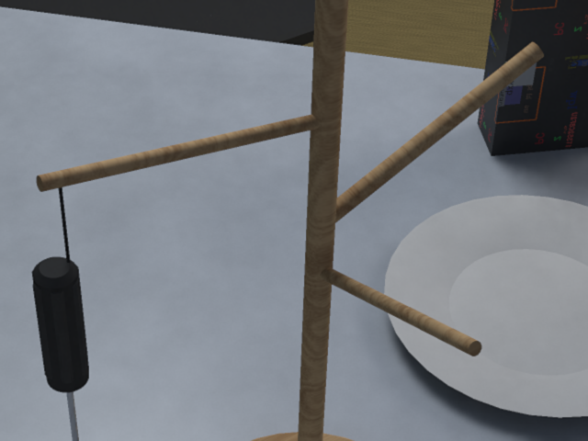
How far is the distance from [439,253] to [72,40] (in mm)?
380

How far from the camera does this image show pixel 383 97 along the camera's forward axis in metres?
1.14

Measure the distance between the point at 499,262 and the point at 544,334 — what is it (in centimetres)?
7.1

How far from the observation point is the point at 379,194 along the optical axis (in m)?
1.05

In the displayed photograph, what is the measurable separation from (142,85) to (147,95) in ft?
0.04

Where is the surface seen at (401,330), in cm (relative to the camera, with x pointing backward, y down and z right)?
(-93.0, 7.1, 6.9)

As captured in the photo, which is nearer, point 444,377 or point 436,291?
point 444,377

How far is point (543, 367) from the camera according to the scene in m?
0.93

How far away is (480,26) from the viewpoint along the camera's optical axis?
2790 millimetres

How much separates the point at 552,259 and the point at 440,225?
0.264ft

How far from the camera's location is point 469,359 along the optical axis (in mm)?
921

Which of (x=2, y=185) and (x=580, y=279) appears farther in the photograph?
(x=2, y=185)

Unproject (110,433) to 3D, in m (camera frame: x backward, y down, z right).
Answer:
(-0.881, 0.129, -0.112)

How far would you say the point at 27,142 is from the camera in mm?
1085

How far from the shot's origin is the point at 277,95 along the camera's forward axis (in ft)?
3.73

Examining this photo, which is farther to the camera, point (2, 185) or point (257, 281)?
point (2, 185)

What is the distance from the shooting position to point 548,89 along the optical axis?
3.446 feet

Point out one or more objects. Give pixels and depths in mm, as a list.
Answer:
- screwdriver (62,329): 589 mm
